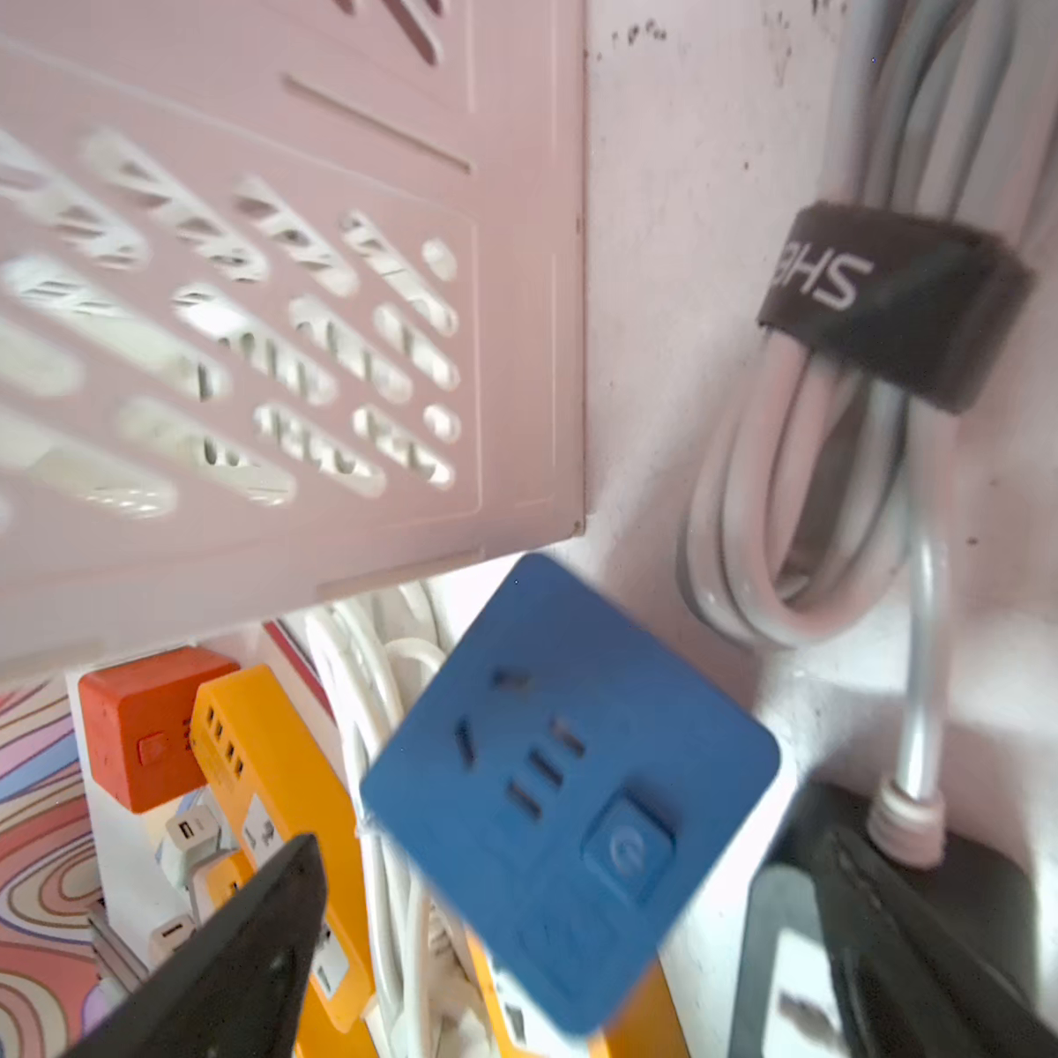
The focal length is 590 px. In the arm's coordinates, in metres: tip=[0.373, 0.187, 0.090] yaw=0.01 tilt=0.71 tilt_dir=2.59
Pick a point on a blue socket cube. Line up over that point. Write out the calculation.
Blue socket cube: pixel (566, 777)
Spot straight below the gripper: (668, 781)
Offset right in the image: about -0.019 m
Offset up in the image: about -0.002 m
Image right, in the arm's axes = (cos(yaw), sin(yaw)) = (cos(0.01), sin(0.01)) = (1.000, 0.010)
Image up, in the arm's axes = (-sin(yaw), cos(yaw)) = (-0.010, 1.000)
Move = offset right * image right + offset up * image up = -0.019 * (1.000, 0.010) + (-0.002) * (-0.010, 1.000) = (-0.019, -0.002) m
New position = tip + move = (0.373, 0.187) + (-0.019, -0.002) = (0.354, 0.185) m
Distance to move = sqrt((-0.019)^2 + (-0.002)^2) = 0.019 m
Lined up to begin with (within 0.02 m)? 0.019 < 0.02, so yes
